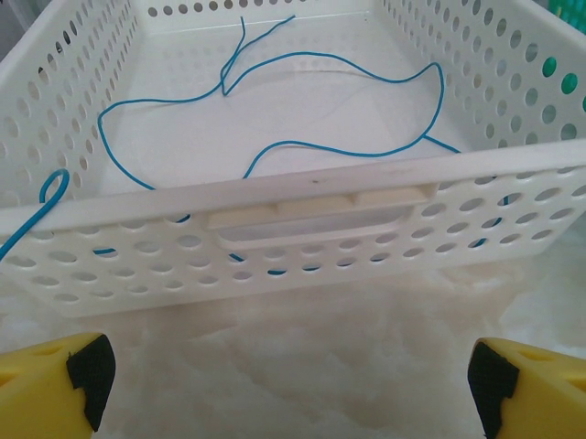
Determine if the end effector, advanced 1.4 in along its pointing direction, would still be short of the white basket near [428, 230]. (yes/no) yes
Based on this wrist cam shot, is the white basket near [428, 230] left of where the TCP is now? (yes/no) no
